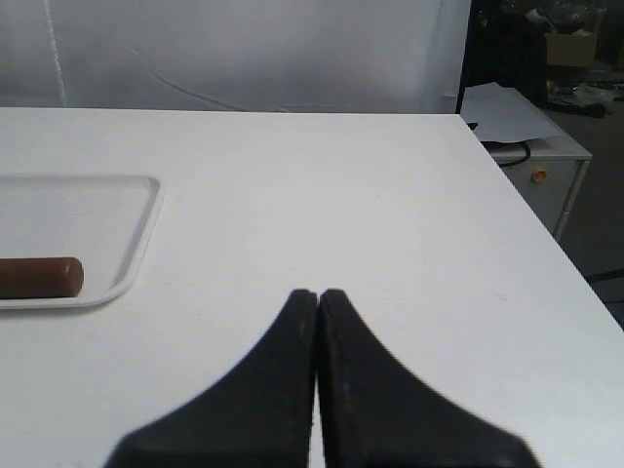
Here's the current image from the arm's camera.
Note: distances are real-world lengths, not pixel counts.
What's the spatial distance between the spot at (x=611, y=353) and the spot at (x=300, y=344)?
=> ~349 millimeters.
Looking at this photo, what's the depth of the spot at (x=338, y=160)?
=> ~578 millimeters.
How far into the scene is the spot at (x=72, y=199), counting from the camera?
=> ~480 millimeters.
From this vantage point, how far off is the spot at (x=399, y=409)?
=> ~65 millimeters.
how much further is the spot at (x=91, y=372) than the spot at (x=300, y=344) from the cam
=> ~229 millimeters.
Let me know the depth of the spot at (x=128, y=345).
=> ~336 millimeters.
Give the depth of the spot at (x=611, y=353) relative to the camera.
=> ~349 millimeters.
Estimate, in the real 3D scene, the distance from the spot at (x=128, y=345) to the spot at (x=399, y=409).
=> ~311 millimeters.
